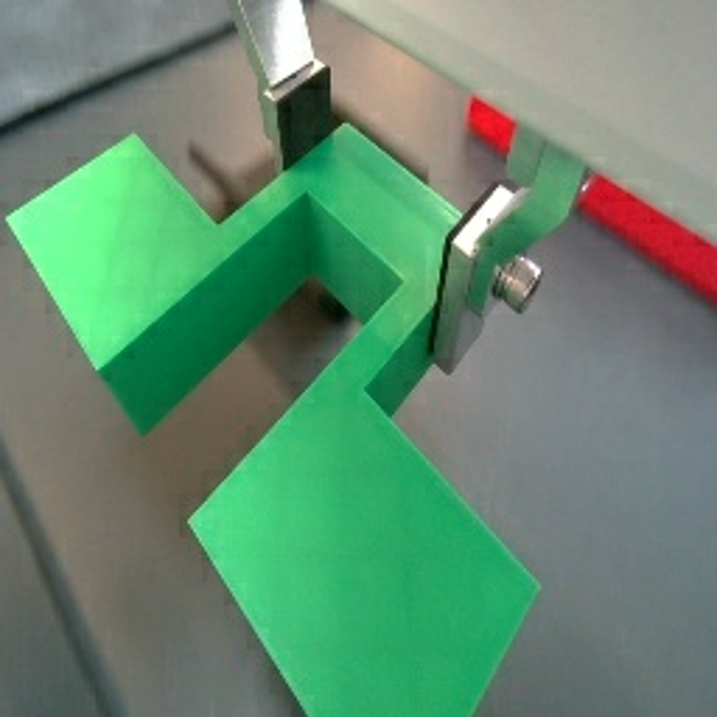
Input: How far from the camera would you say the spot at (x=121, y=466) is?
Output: 8.3 in
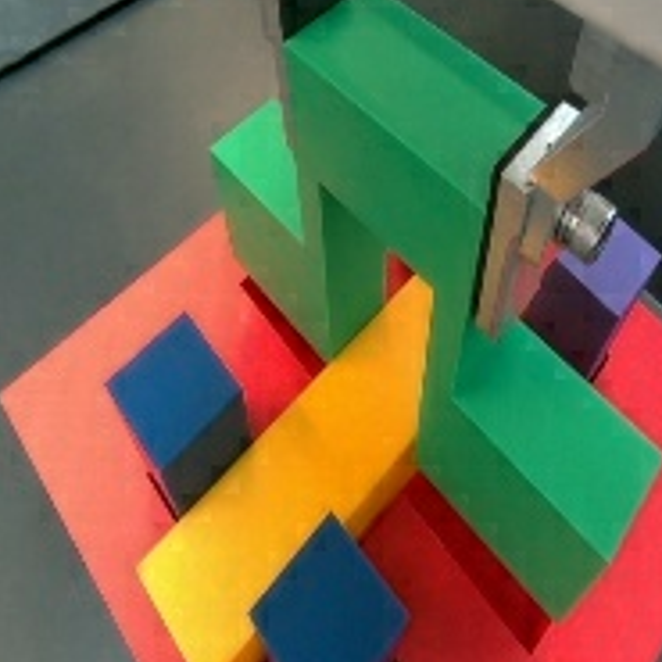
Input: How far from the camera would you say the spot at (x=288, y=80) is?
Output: 5.7 in
